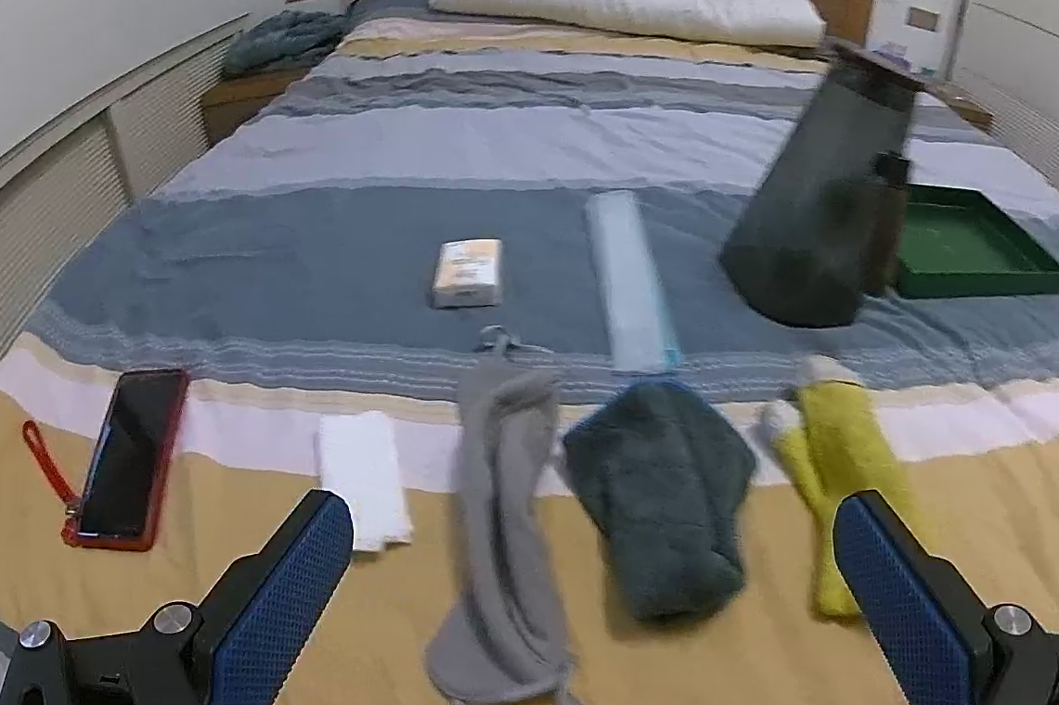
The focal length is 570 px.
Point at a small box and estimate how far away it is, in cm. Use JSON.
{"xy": [471, 272], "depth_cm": 47.5}
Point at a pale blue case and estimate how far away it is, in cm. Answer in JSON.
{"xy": [631, 293], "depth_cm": 47.8}
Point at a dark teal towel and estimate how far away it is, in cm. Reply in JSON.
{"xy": [664, 497], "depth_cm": 29.8}
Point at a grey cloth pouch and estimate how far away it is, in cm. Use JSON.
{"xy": [503, 525], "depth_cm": 30.2}
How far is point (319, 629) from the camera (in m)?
0.261
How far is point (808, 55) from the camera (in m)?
1.411
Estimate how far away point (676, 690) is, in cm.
24.9
